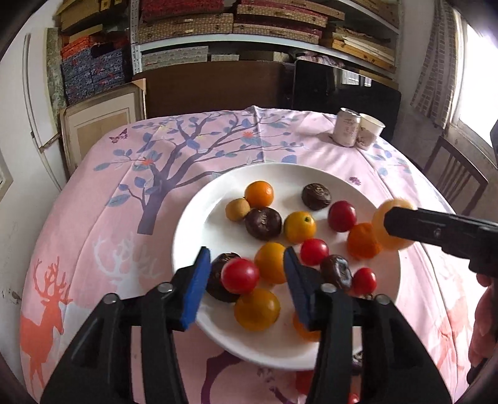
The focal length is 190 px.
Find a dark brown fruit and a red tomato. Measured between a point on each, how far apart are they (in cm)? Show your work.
Dark brown fruit: pixel (263, 223), depth ≈ 20.8 cm
Red tomato: pixel (239, 272), depth ≈ 12.7 cm
Gap in the image plane ≈ 3.6 cm
Depth gap = 20.8 − 12.7 = 8.1 cm
Total distance = √(gap in the image plane² + depth gap²) = √(3.6² + 8.1²) = 8.9 cm
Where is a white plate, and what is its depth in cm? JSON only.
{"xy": [203, 225], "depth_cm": 21.1}
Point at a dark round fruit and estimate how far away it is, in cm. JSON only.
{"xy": [215, 288], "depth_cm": 15.4}
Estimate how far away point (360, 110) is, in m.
1.047
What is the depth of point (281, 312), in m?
0.157
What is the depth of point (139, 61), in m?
0.742
